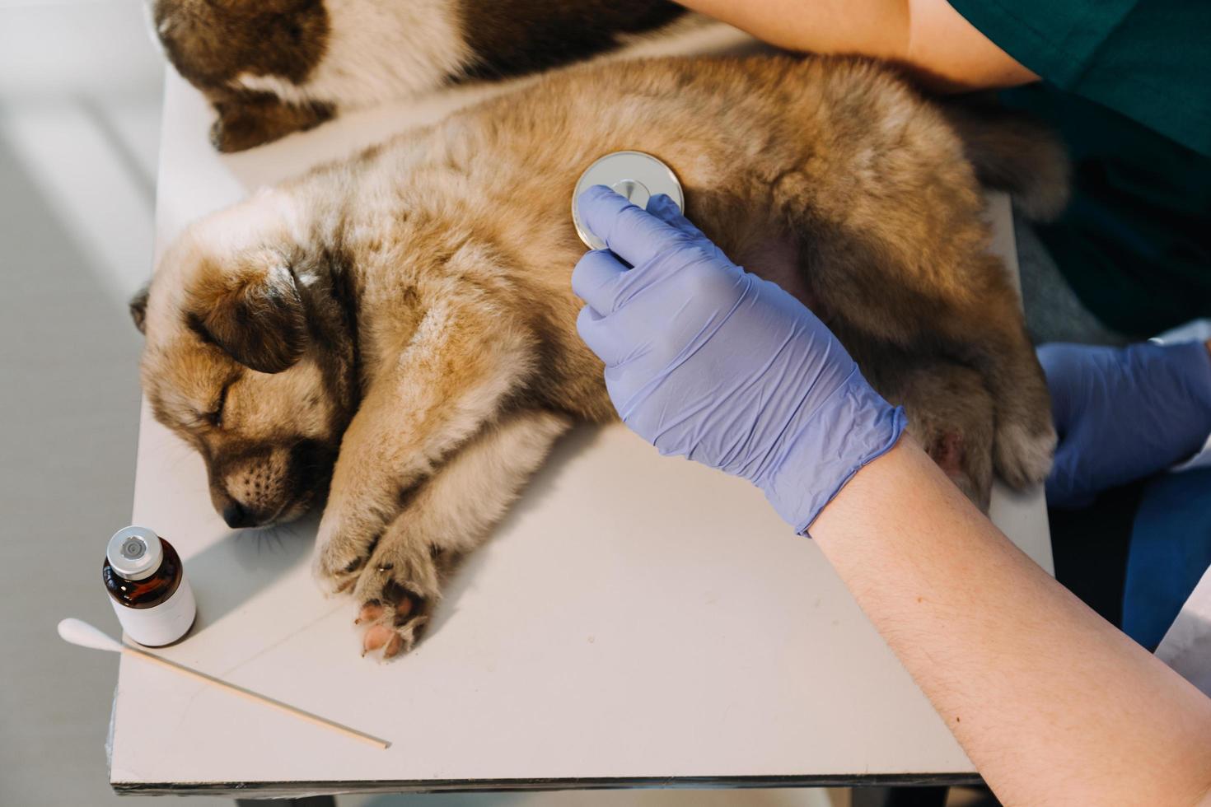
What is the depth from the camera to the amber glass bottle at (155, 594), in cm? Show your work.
Edges: (125, 526), (170, 645)
Actual size across the line of sight ≈ 4.6 cm
Apparent size = √((170 − 125)² + (645 − 526)²) = 127 px
Focal length ≈ 1960 px
Depth = focal length × actual size ÷ apparent size = 1960 × 4.6 ÷ 127 = 71.0 cm
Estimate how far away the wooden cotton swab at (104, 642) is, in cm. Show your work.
Edges: (58, 629), (390, 742)
Actual size across the line of sight ≈ 13.0 cm
Apparent size = √((390 − 58)² + (742 − 629)²) = 351 px
Depth = focal length × actual size ÷ apparent size = 1960 × 13.0 ÷ 351 = 72.6 cm
